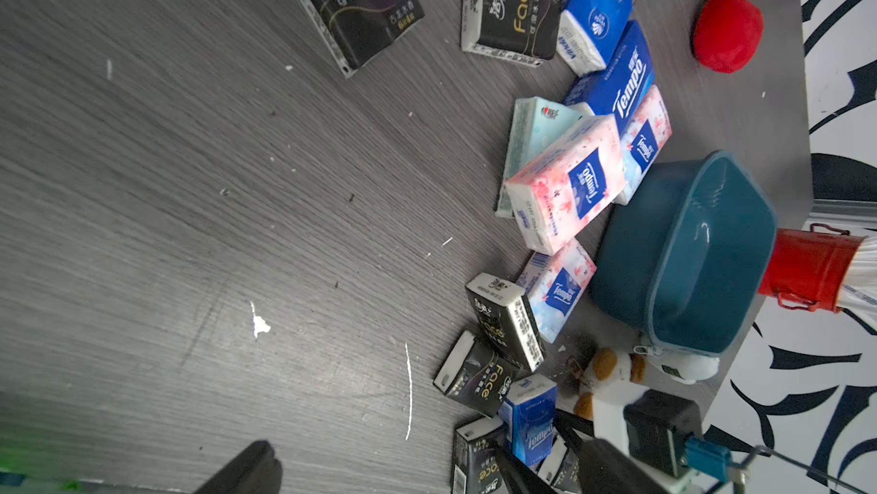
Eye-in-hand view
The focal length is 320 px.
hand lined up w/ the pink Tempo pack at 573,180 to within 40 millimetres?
no
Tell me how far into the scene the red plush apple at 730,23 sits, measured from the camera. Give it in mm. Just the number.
286
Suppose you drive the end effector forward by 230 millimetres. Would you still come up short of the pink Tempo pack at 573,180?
no
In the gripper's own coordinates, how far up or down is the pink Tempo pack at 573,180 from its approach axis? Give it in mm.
up 50
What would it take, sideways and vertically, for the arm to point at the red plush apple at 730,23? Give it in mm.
right 275 / up 148
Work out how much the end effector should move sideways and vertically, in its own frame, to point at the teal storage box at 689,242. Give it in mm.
right 324 / down 53
